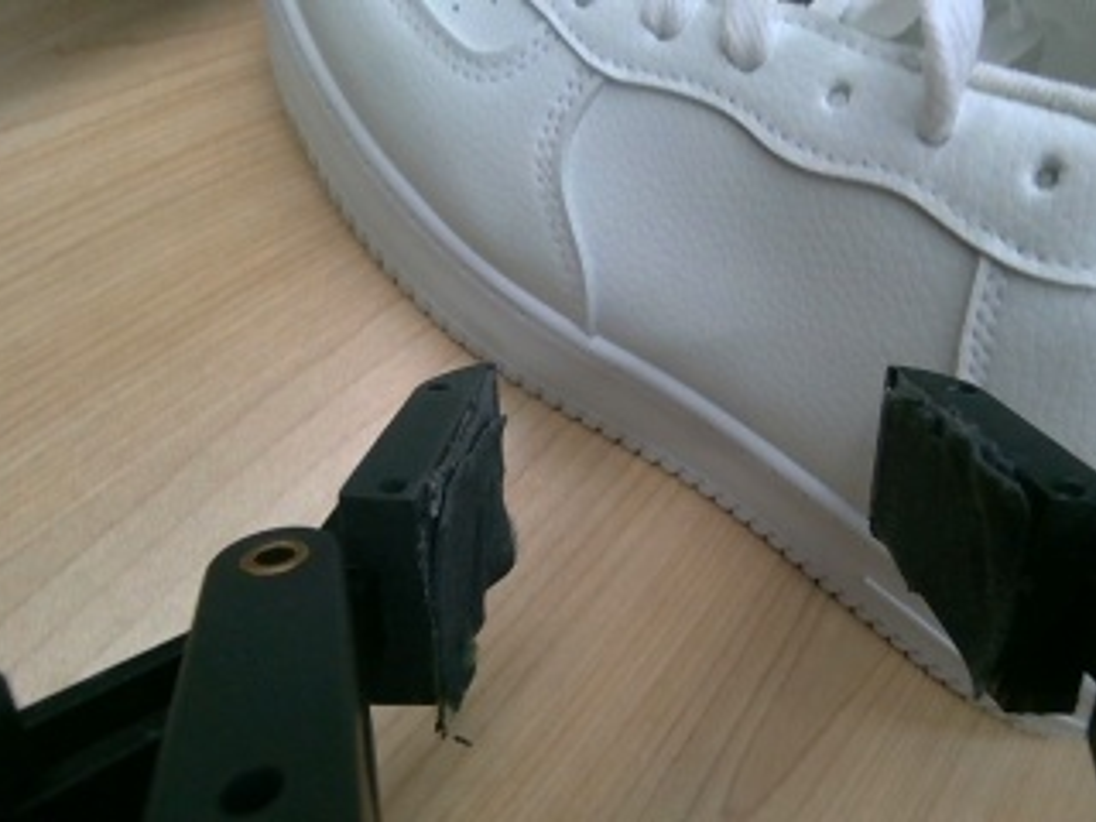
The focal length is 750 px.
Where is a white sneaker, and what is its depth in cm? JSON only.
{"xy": [714, 203], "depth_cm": 12.5}
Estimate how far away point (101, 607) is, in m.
0.132
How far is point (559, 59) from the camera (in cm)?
13.0
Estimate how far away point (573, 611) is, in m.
0.155
